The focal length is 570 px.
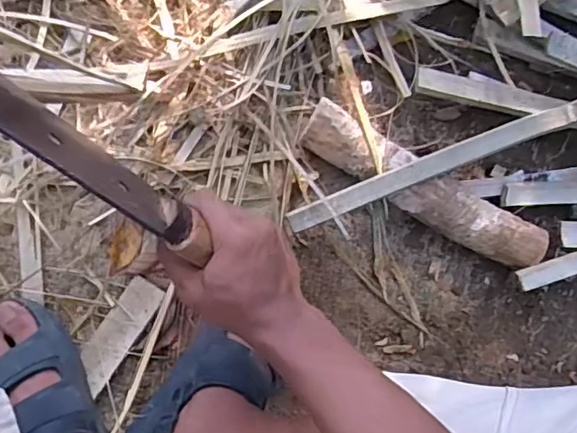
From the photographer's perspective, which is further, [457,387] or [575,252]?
[575,252]

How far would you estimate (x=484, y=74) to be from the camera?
2.378 ft

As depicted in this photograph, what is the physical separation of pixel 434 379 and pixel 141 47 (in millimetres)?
484

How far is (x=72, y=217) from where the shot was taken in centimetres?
63.3

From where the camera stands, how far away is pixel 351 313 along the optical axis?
67.7 cm

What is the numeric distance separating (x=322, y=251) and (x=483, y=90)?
11.07 inches

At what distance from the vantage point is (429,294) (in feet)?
2.306

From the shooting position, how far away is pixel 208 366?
56.7 centimetres

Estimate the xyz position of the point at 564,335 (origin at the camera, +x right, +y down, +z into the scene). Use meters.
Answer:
(0.356, 0.153, 0.728)

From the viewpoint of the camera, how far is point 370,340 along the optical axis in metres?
0.688

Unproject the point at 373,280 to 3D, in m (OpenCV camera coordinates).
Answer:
(0.102, 0.077, 0.684)

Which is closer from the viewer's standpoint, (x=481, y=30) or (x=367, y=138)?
(x=367, y=138)

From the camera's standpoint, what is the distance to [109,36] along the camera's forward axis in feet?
2.172

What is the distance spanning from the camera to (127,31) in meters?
0.674

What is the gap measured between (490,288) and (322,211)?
25.3 centimetres

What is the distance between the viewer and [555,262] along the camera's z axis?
0.674 meters

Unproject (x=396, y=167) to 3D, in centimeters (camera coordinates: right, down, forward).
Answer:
(12.5, -5.6, 65.7)

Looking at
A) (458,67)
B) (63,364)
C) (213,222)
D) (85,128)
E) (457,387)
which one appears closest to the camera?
(213,222)

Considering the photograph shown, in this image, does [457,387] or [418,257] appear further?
[418,257]

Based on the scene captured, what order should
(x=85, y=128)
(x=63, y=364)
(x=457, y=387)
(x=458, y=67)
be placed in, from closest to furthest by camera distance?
(x=457, y=387) → (x=63, y=364) → (x=85, y=128) → (x=458, y=67)

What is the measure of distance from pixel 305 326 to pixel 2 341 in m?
0.343

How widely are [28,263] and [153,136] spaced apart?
0.642 ft

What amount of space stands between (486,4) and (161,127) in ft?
1.425
